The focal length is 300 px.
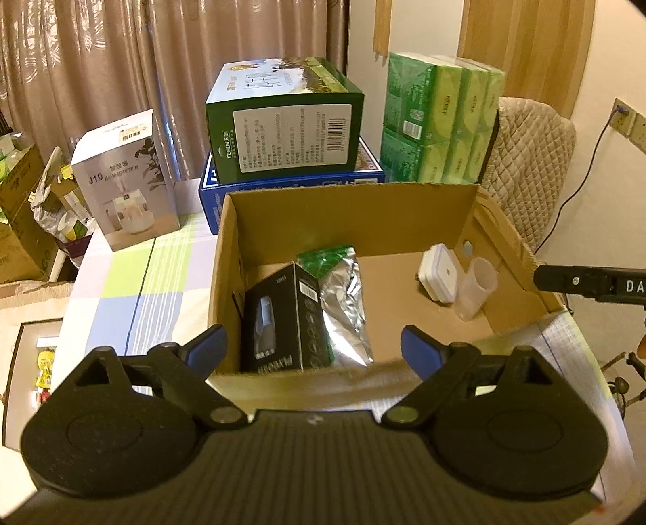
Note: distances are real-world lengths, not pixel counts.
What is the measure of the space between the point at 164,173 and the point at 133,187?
5.2 cm

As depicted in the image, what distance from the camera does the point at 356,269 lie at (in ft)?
1.243

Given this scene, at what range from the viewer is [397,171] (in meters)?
0.487

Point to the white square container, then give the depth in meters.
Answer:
[439,278], 0.355 meters

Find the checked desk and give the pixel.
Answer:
(121, 279)

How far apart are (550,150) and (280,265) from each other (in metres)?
0.804

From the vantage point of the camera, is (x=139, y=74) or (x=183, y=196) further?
(x=139, y=74)

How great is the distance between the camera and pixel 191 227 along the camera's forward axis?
48.1cm

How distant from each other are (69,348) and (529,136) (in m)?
1.032

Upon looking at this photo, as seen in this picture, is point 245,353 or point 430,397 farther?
point 245,353

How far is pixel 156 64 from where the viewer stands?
95.2 centimetres

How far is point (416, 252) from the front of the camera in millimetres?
444

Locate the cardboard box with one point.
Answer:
(347, 210)

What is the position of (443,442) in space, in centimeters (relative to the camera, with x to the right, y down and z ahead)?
(2.6, 3.8, 4.8)

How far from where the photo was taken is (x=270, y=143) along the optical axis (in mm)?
374

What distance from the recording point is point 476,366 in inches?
3.14

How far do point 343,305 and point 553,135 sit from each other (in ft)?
2.567

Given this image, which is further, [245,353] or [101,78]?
[101,78]

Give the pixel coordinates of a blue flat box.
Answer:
(291,181)

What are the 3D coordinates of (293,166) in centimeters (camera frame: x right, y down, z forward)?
(-3.0, -12.6, 40.7)

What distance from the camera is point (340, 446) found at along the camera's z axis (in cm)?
5.1
